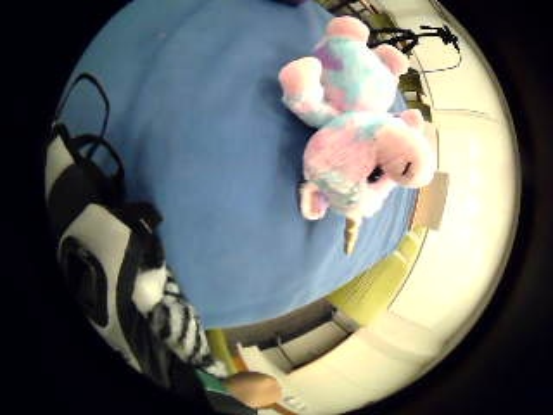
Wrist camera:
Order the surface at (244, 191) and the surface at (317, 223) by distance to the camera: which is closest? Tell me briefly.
The closer one is the surface at (244, 191).
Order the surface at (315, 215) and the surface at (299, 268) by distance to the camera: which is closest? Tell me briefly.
I'd say the surface at (315, 215).
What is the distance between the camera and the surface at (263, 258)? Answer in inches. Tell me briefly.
About 4.0 inches.
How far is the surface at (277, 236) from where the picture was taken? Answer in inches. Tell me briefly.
It's about 4.0 inches away.
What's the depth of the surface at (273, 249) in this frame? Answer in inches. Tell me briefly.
It's 4.1 inches away.
